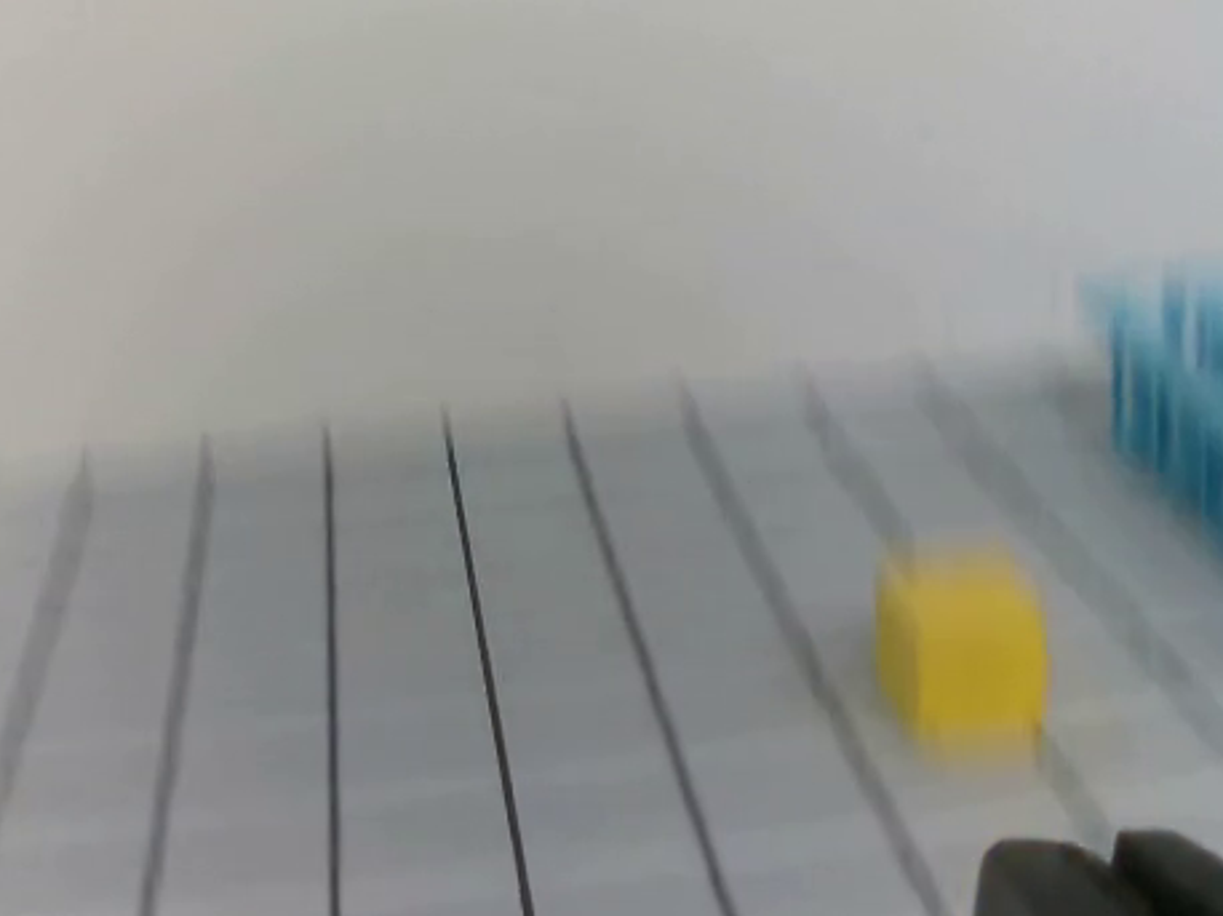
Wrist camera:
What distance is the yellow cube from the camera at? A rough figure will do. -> Approx. 444 millimetres.
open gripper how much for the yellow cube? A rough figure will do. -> Approx. 49 millimetres.
